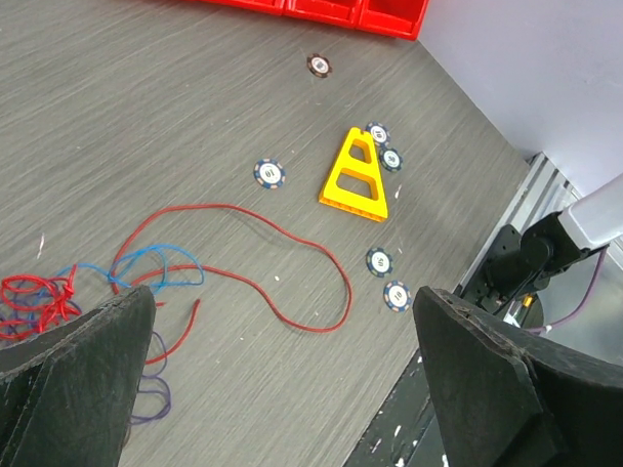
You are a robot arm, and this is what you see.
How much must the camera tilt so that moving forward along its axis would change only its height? About 33°
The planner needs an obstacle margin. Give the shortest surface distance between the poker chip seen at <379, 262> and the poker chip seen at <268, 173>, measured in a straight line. About 0.141 m
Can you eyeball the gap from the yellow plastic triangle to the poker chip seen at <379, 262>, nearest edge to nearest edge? About 0.039 m
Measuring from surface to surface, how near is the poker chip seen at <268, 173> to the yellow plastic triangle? About 0.049 m
